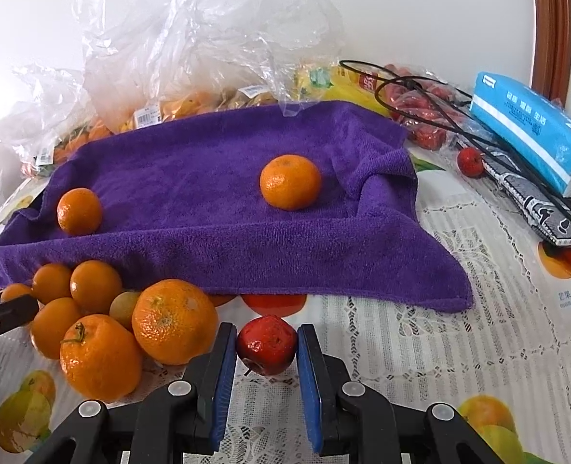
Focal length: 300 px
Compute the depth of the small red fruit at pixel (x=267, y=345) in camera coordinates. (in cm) about 10.1 cm
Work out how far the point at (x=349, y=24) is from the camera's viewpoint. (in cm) about 36.7 cm
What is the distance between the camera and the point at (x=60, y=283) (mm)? about 152 mm
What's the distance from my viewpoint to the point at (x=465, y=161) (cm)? about 22.9 cm
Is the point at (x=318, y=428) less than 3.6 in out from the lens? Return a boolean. true
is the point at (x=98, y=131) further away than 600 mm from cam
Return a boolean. false
